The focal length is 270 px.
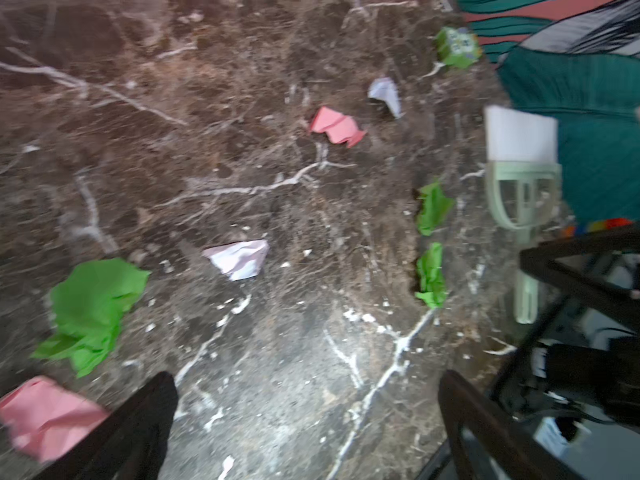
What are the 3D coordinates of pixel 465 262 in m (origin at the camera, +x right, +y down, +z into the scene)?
(0.199, 0.028, 0.385)

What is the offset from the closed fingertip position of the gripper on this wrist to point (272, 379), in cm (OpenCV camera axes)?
(-4.0, 7.8, 16.8)

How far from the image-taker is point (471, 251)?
392 mm

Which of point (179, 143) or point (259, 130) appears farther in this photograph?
point (259, 130)

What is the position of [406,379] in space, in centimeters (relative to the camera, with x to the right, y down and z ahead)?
(9.7, 14.9, 31.9)

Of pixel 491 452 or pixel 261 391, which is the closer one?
pixel 491 452

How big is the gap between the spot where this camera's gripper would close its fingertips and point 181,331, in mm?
189

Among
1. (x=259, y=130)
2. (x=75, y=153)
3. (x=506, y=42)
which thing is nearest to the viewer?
(x=75, y=153)

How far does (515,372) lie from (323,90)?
424 millimetres

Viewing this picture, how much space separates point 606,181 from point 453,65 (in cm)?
33.5

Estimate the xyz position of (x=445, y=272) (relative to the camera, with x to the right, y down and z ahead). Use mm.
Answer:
(164, 40, 367)

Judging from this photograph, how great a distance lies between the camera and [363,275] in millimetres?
320

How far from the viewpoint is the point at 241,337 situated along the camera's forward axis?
0.26m

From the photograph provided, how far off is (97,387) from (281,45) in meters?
0.38

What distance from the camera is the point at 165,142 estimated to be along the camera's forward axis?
257 millimetres

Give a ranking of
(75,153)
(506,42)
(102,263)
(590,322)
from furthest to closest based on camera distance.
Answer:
(506,42) → (590,322) → (75,153) → (102,263)

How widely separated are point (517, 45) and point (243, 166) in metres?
0.56

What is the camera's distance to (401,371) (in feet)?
1.05

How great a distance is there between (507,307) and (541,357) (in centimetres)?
6.6

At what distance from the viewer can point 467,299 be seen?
37.5 cm

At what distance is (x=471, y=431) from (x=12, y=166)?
1.127 ft

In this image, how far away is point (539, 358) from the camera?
1.251 feet

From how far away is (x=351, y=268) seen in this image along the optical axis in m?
0.32

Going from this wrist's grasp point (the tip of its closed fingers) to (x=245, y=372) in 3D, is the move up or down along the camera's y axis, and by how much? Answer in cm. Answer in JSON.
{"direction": "down", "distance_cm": 6.9}

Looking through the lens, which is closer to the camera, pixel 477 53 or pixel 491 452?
pixel 491 452

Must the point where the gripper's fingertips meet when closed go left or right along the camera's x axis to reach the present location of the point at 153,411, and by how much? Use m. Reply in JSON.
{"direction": "left", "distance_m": 0.045}

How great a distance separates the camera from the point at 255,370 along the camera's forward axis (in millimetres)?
258
